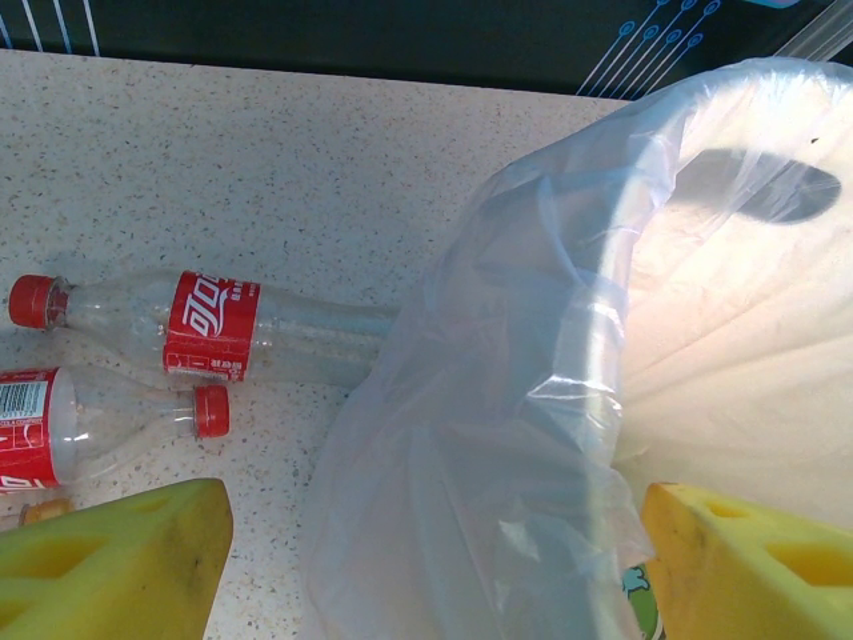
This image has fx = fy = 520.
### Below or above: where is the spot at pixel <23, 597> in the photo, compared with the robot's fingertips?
below

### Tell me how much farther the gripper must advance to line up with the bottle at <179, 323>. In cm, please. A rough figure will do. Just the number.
19

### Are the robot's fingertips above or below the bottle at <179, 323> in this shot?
below

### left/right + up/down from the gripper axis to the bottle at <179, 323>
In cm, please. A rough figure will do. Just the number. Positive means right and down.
[-14, 6]

